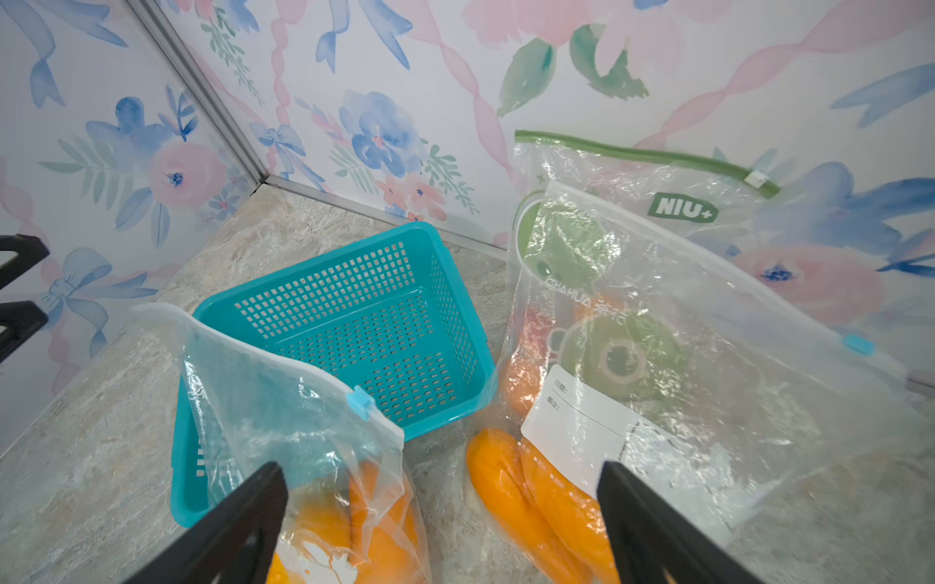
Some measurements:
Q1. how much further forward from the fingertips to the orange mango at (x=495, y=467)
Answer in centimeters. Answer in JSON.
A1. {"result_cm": 15.9}

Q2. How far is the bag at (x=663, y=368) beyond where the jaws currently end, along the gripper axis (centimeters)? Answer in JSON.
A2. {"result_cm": 14.5}

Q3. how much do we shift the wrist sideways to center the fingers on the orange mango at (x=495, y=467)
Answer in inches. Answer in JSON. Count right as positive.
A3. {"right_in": 1.8}

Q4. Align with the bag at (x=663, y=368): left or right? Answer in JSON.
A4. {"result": "right"}

